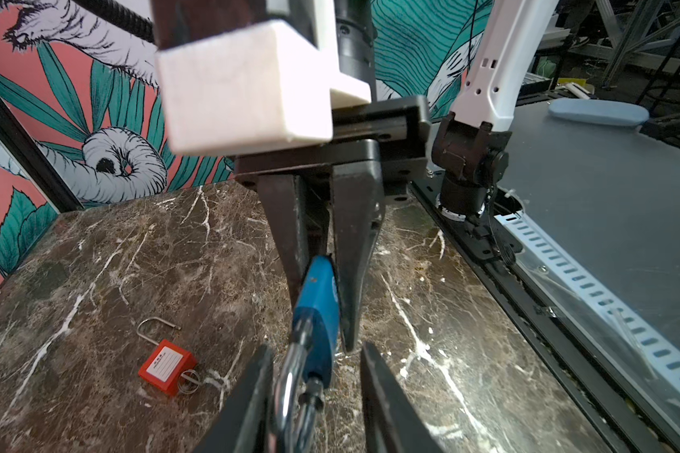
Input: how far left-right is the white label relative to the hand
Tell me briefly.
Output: 16.1 centimeters to the left to line up with the white label.
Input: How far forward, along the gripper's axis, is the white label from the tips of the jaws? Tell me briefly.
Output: Roughly 13.9 centimeters.
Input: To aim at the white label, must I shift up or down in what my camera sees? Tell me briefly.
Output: Needs to go down.
